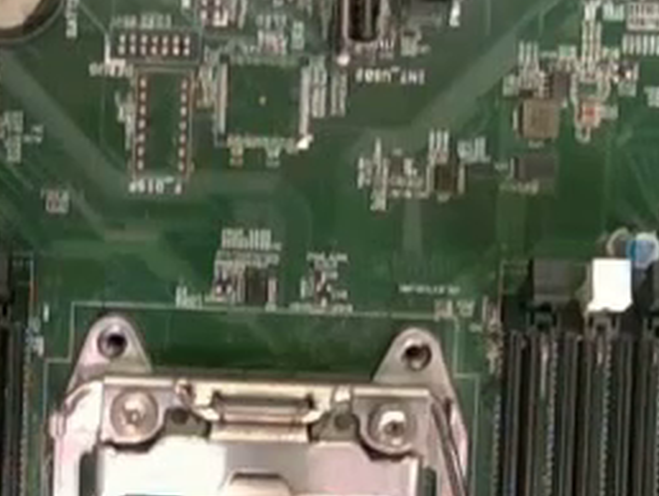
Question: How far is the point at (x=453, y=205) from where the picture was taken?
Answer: Approx. 19.1cm

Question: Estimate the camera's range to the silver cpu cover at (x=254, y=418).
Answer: Approx. 18.1cm

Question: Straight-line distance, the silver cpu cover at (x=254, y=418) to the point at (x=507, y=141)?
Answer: Approx. 6.9cm

